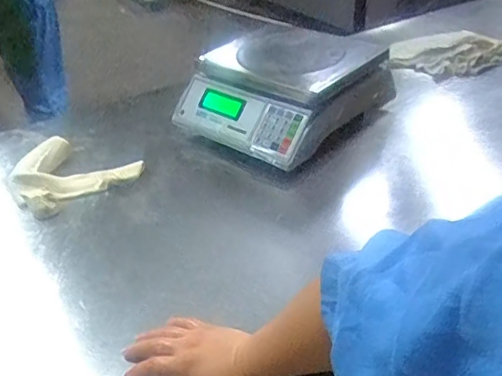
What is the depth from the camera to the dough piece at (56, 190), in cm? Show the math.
Opposite edges: (26, 209), (141, 160)
True span across the line of sight ≈ 21.5 cm
Span in pixels = √((141 − 26)² + (209 − 160)²) = 125 px
Focal length ≈ 530 px
Distance from the camera = focal length × true span / span in pixels = 530 × 21.5 / 125 = 91.2 cm
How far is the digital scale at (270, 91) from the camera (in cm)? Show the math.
Opposite edges: (180, 98), (394, 98)
True span across the line of sight ≈ 39.6 cm
Span in pixels = 394 − 180 = 214 px
Distance from the camera = focal length × true span / span in pixels = 530 × 39.6 / 214 = 98.1 cm
